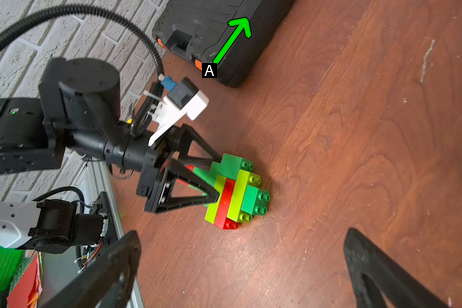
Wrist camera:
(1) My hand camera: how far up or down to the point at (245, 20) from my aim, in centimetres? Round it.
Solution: up by 8
